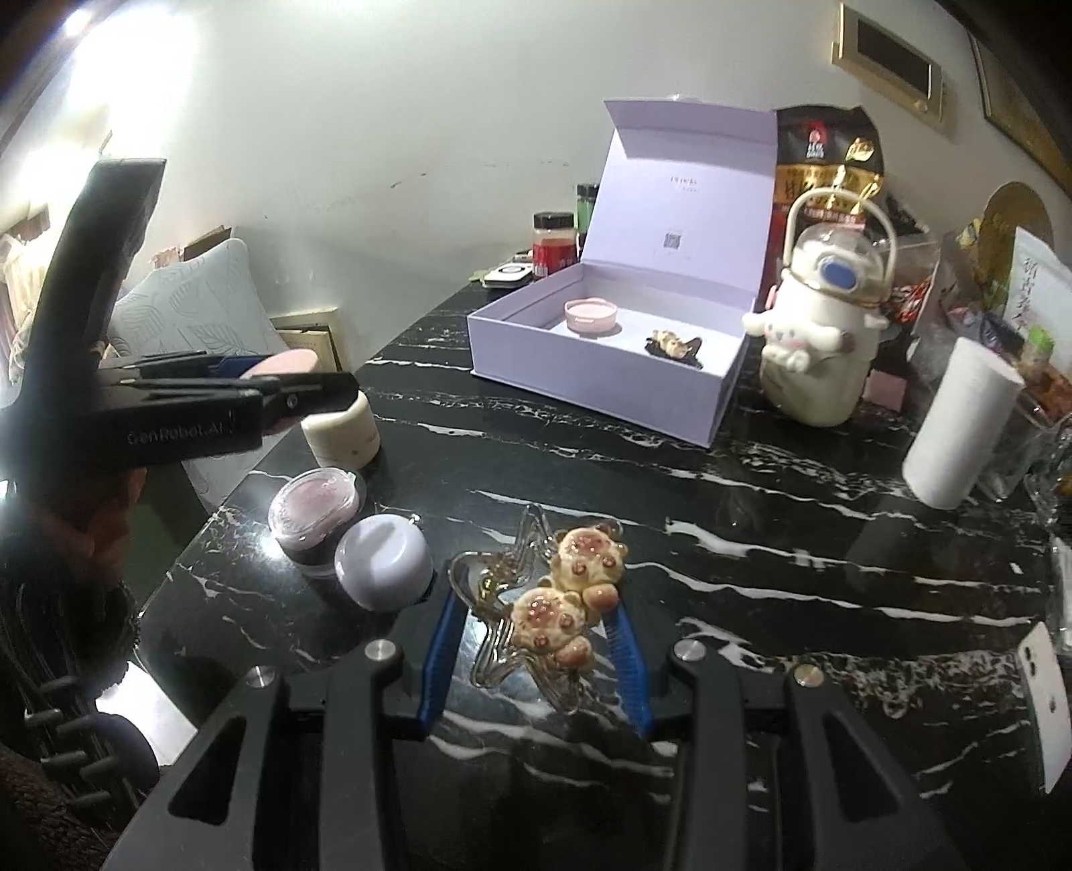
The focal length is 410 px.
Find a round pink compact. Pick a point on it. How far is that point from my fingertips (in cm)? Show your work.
Where the fingertips would meet: pixel (535, 577), depth ≈ 12.9 cm
Round pink compact: pixel (586, 315), depth ≈ 42.8 cm
Ahead = object depth - fingertip depth = 42.8 - 12.9 = 29.9 cm
Right of the fingertips ≈ 5.8 cm
Down from the fingertips ≈ -19.8 cm
Distance = √(ahead² + right² + down²) = √(29.9² + 5.8² + (-19.8)²) = 36.3 cm
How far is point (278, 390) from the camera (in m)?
0.134
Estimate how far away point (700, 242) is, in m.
0.399
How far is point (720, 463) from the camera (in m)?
0.273
